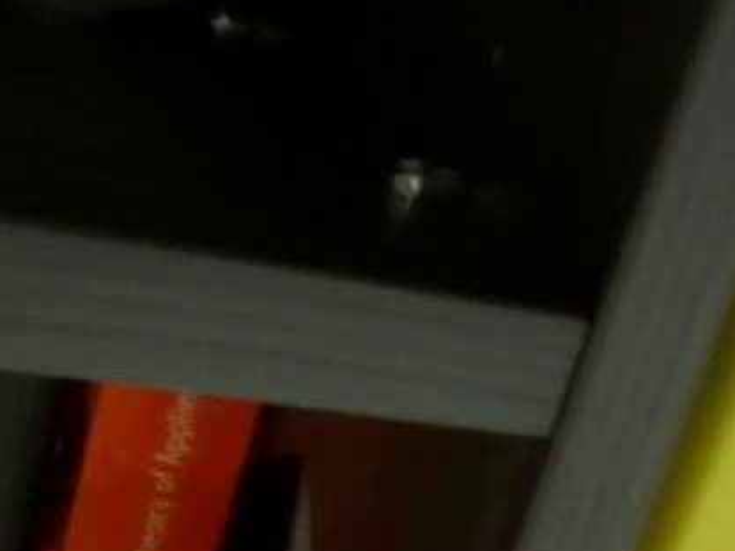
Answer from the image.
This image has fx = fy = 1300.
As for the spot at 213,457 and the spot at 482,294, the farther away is the spot at 213,457.
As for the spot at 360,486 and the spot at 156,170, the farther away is the spot at 360,486.
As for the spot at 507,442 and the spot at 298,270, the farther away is the spot at 507,442.
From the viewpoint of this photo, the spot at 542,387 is 238 mm away.
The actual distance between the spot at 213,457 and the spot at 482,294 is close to 186 mm.
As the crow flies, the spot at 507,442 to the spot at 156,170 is 86 mm.
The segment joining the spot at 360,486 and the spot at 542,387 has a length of 99 mm.
